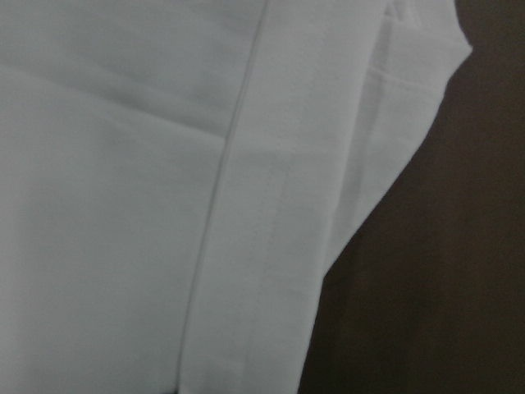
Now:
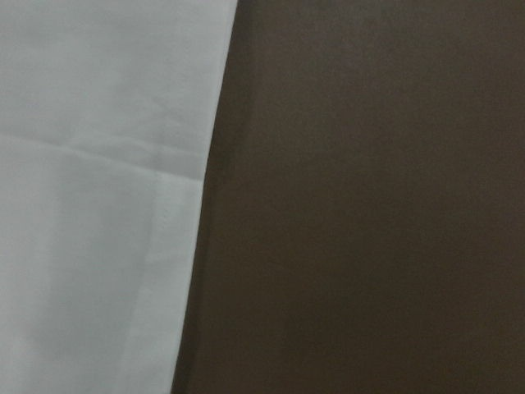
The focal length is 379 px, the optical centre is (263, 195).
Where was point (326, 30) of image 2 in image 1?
out of view
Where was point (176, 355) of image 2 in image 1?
out of view
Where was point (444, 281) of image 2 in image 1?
out of view
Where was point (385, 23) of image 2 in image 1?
out of view
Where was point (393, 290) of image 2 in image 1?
out of view
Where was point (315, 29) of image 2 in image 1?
out of view
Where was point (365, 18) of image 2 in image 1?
out of view
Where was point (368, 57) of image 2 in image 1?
out of view
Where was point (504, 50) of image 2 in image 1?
out of view
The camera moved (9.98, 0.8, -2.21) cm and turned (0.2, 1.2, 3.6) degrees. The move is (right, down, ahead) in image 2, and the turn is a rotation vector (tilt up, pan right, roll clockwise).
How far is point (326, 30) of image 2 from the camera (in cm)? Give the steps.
Same point in image 1: out of view, so can't triangulate
Depth: about 19.3 cm
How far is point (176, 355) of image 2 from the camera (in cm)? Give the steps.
Same point in image 1: out of view, so can't triangulate
Depth: about 17.0 cm
